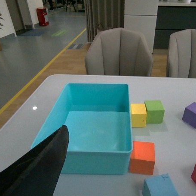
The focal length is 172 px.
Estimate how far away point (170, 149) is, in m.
0.53
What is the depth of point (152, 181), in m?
0.37
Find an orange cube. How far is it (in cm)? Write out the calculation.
Pixel: (143, 156)
Edge pixels: (141, 173), (144, 142)
Apparent size = sqrt((144 - 141)^2 + (173 - 142)^2) = 31 px
Real size: about 8.2 cm
Depth = focal length * real size / apparent size = 172 * 8.2 / 31 = 45.5 cm
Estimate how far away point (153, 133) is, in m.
0.58
